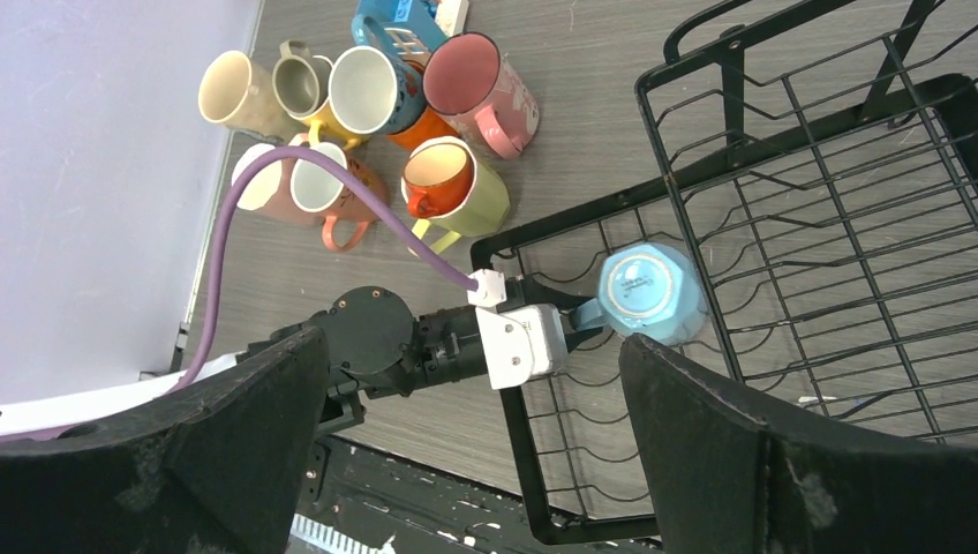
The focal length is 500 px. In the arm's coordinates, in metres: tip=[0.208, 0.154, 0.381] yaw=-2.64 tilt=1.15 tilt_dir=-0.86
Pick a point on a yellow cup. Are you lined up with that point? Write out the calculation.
Yellow cup: pixel (476, 218)
Where the gripper would land if lowered vertically: (644, 379)
Offset right in the image ≈ -0.140 m
Offset up in the image ≈ 0.159 m
Image right, in the arm's axes = (cos(yaw), sin(yaw)) = (cos(-2.64), sin(-2.64)) = (-0.877, -0.481)
Image up, in the arm's axes = (-sin(yaw), cos(yaw)) = (0.481, -0.877)
Move = offset right · image right + offset up · image up = -0.140 · (-0.877, -0.481) + 0.159 · (0.481, -0.877) = (0.199, -0.072) m
Goal = tip + move = (0.208, 0.154) + (0.199, -0.072) = (0.407, 0.082) m
Length of the move = √(0.199² + (-0.072)²) = 0.212 m
Lined up (within 0.02 m)? 0.212 ≥ 0.02, so no
